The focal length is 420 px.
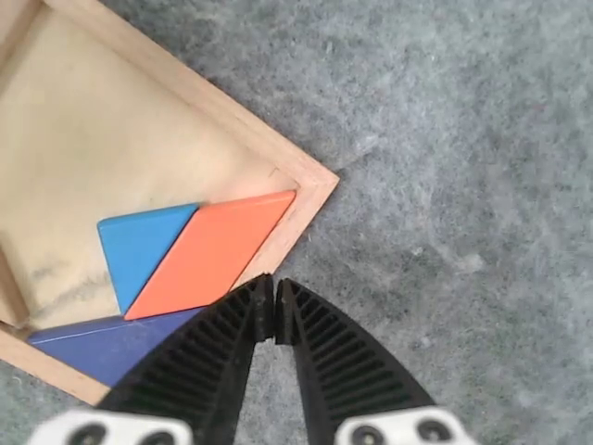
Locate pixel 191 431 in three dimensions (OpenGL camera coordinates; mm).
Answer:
(-20, -37, -74)

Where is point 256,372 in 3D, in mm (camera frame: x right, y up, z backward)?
(-20, -60, -169)

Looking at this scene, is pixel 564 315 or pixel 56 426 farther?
pixel 564 315

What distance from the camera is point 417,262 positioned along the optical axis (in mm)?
168

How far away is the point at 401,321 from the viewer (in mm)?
173

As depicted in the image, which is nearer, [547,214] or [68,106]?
[68,106]

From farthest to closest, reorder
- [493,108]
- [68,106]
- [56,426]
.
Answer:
[493,108]
[68,106]
[56,426]

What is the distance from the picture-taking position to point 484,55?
15.7cm

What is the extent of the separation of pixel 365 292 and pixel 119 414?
0.109 m

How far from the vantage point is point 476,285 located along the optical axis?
0.569 feet

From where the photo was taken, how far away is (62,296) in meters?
0.152

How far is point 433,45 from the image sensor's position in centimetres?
15.4

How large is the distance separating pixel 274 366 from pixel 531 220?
0.120 m

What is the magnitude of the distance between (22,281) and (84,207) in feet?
0.116

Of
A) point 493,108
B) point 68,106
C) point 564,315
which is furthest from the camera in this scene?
point 564,315

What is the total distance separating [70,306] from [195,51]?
102 mm

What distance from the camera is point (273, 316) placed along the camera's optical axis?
128 mm

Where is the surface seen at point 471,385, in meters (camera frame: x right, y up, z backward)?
(0.072, -0.071, -0.183)

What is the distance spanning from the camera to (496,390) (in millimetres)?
184

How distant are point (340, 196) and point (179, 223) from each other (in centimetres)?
6.0

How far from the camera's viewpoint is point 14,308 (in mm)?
147

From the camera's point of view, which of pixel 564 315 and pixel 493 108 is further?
pixel 564 315

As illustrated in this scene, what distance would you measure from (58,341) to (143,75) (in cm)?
9.8
